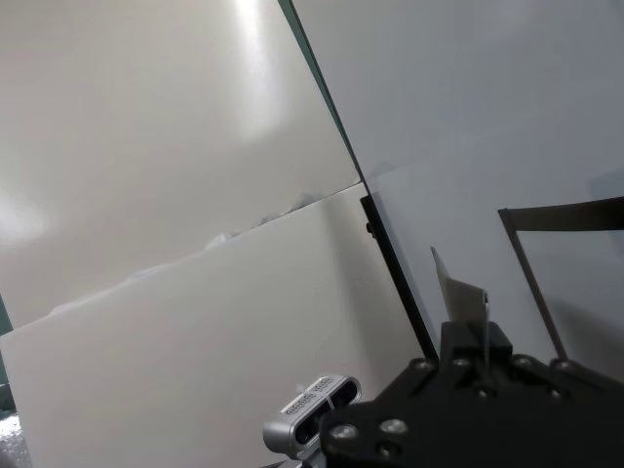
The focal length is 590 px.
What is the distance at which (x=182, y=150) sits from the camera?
116.6 cm

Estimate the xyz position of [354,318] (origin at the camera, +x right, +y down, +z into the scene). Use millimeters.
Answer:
(60, 137, 1056)

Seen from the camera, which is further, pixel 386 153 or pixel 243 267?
pixel 243 267

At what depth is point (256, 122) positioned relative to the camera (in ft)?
3.830

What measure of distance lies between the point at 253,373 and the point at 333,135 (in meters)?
0.482

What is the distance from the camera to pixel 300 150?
3.792 ft

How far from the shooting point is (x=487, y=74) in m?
0.354

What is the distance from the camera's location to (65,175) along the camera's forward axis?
1.169 metres

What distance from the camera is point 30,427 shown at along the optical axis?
1055mm

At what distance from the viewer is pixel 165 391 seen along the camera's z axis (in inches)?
41.81

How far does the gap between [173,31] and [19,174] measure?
16.30 inches

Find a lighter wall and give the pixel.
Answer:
(126,126)

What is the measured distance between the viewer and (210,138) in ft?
3.827

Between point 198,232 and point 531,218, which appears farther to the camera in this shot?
point 198,232

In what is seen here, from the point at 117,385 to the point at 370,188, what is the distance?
0.588 m

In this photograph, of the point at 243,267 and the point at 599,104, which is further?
the point at 243,267

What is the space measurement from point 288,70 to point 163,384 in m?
0.647

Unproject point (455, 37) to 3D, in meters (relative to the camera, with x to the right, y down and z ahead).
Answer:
(0.086, -0.130, 0.377)

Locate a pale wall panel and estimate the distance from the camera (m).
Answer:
[196,331], 1.068 m
